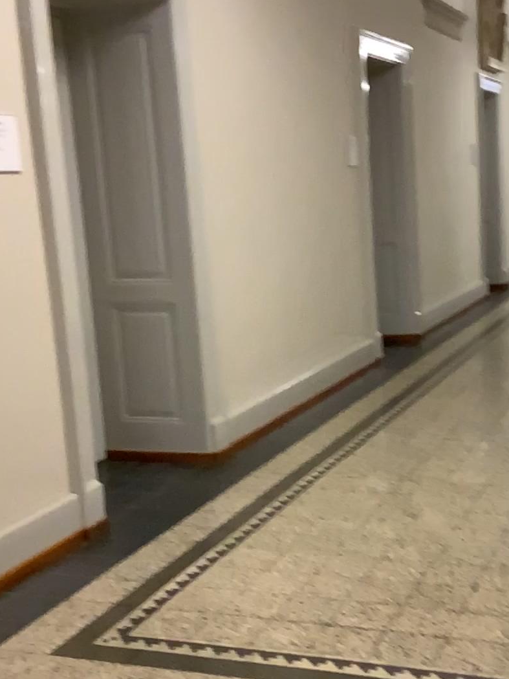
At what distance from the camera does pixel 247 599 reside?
12.0ft

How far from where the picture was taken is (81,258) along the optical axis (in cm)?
442

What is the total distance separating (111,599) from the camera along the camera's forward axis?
3.70 metres

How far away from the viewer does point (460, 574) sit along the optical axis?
146 inches

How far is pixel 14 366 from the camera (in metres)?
3.97

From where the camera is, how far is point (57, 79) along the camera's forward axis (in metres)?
4.17

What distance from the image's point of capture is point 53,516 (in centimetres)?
417

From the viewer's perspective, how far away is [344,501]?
15.3ft
